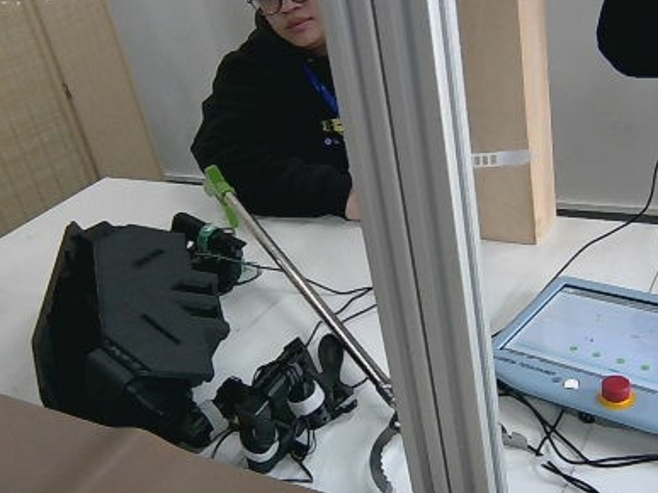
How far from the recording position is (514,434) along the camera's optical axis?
0.805 meters

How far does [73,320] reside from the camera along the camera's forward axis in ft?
3.246

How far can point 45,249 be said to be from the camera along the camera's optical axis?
4.899 feet

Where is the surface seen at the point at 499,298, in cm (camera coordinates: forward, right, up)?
(103.9, 22.8, -7.0)

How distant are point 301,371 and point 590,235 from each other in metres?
0.540

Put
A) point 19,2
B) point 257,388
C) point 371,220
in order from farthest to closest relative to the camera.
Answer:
point 19,2, point 257,388, point 371,220

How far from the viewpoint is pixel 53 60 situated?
2.353m

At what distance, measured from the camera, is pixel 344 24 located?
0.393m

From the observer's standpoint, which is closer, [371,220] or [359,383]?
[371,220]

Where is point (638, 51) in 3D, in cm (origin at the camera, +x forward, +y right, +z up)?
(129.4, 51.9, 32.8)

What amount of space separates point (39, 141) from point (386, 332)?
2067mm

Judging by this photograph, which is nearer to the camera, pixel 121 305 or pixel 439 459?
pixel 439 459

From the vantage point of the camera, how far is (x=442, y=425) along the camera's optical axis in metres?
0.495

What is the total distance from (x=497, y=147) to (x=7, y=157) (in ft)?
5.319

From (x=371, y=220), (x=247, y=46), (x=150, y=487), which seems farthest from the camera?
(x=247, y=46)

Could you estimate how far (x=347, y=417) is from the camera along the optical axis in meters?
0.890

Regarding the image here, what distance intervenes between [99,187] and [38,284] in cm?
39.6

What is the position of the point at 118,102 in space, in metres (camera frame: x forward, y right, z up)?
(2.639, -0.682, 0.466)

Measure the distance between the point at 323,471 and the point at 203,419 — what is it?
0.158 metres

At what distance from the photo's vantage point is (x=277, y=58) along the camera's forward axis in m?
1.603

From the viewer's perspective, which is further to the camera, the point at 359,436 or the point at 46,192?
the point at 46,192

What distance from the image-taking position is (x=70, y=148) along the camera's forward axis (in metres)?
2.416

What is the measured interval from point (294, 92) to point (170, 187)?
1.044ft
